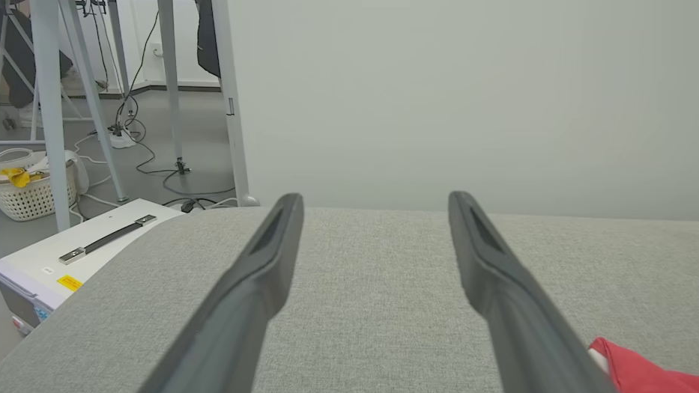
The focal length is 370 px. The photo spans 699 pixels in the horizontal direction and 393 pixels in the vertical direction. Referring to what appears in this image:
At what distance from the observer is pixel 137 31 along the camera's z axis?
2341mm

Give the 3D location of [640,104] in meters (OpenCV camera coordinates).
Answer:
(0.476, -0.151, 0.565)

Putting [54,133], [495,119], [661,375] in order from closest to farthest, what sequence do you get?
1. [661,375]
2. [495,119]
3. [54,133]

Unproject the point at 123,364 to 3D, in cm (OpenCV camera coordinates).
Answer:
(-16.5, 12.3, 27.1)

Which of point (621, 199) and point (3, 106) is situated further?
point (3, 106)

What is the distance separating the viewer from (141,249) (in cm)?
41.7

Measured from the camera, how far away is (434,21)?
55.9 centimetres

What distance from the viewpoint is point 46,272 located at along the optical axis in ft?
2.073

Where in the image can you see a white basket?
(30, 192)

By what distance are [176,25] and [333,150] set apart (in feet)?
7.275

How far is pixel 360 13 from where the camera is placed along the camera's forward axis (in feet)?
1.871

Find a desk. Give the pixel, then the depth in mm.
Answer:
[48,72], 808 mm

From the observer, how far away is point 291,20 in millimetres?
591

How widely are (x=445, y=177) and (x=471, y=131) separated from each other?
96mm

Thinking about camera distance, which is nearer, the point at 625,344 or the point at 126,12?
the point at 625,344

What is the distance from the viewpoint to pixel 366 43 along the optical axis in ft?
1.932

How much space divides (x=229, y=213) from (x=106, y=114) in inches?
77.31

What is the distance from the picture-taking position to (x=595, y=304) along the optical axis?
312 mm

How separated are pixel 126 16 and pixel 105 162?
1366mm
